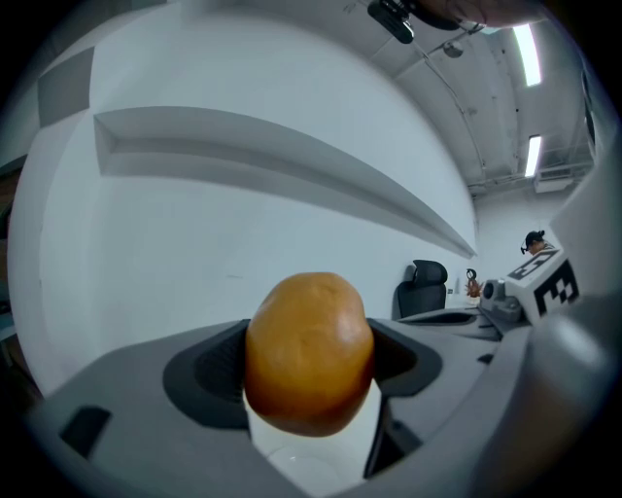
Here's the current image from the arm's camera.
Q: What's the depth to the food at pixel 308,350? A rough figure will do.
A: 63 millimetres
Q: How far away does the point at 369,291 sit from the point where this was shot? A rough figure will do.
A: 659 millimetres
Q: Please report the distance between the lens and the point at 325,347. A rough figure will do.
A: 65 millimetres
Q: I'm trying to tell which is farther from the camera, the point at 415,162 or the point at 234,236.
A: The point at 415,162
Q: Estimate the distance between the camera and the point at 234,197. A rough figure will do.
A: 418 millimetres
